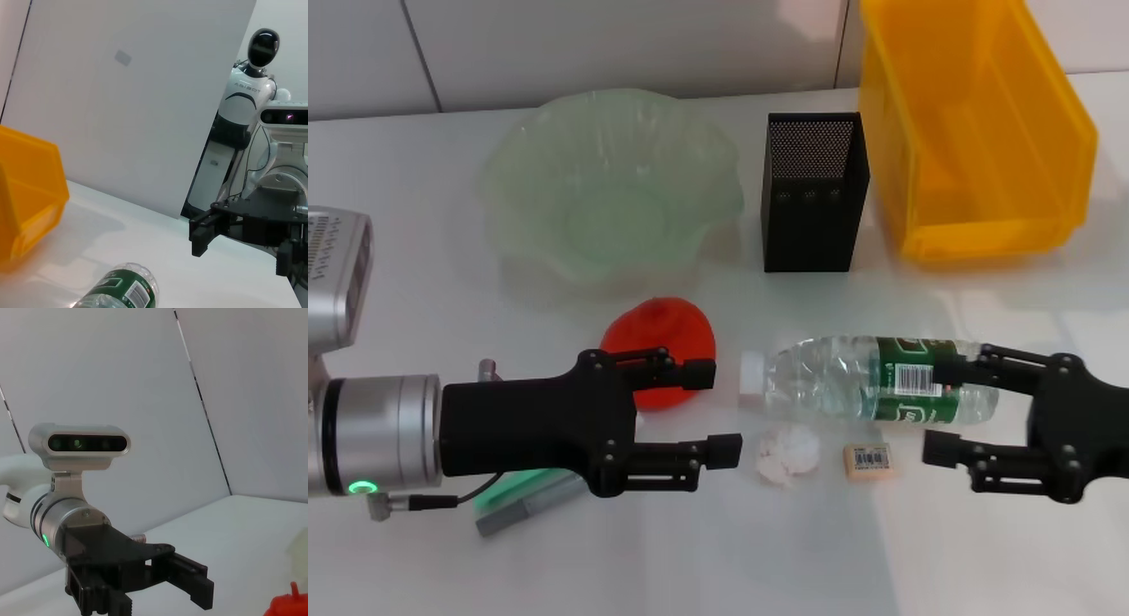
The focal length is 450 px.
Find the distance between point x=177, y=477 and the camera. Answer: Roughly 100.3 cm
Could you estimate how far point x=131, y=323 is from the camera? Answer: Roughly 95.2 cm
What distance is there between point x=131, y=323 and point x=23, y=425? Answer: Roughly 31.3 cm
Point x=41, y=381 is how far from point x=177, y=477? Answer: Roughly 35.3 cm
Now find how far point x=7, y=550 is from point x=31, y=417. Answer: Roughly 26.2 cm
